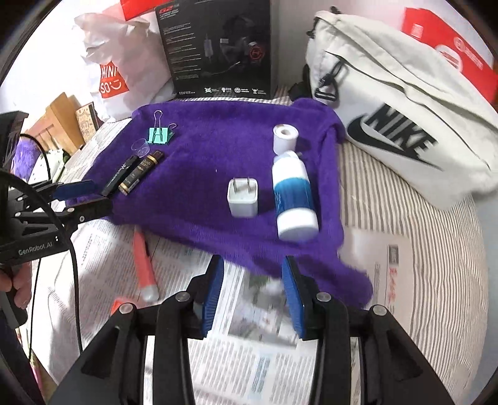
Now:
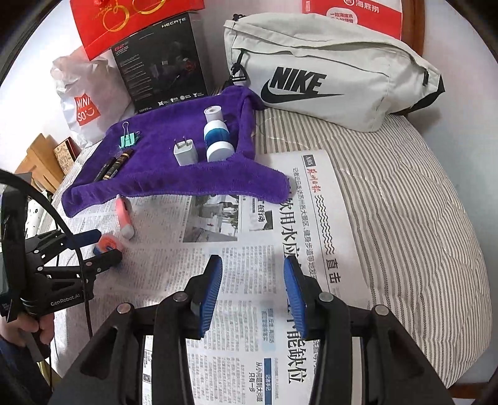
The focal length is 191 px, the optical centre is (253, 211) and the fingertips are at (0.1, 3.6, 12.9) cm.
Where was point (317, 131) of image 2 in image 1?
[400, 197]
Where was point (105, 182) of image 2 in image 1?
[122, 204]
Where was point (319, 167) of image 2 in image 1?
[401, 268]
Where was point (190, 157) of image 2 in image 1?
[250, 210]
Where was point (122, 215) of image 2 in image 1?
[144, 265]
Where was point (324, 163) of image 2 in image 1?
[406, 263]
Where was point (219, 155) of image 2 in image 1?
[298, 234]
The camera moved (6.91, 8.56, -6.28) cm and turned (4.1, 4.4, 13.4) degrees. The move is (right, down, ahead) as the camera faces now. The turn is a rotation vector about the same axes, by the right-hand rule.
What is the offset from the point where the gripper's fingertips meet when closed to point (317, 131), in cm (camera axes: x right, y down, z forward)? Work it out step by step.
Match in image 1: (400, 197)
Lens distortion: too large to triangulate
Depth by eye ≈ 27.7 cm
Right of the camera ≈ 10.3 cm
Down from the camera ≈ -13.0 cm
From the fingertips = (right, down, depth) - fingertips = (10.3, -13.0, 27.7) - (0.1, 3.6, 12.9) = (10.2, -16.6, 14.8) cm
Between the fingers? no
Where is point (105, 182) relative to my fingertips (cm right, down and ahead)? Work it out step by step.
Match in image 1: (122, 204)
Lens distortion: too large to triangulate
Depth by eye ≈ 21.8 cm
Right of the camera ≈ -21.7 cm
Down from the camera ≈ -4.4 cm
From the fingertips = (right, down, depth) - fingertips = (-21.7, -4.4, 21.8) - (0.1, 3.6, 12.9) = (-21.8, -8.0, 8.9) cm
Between the fingers? no
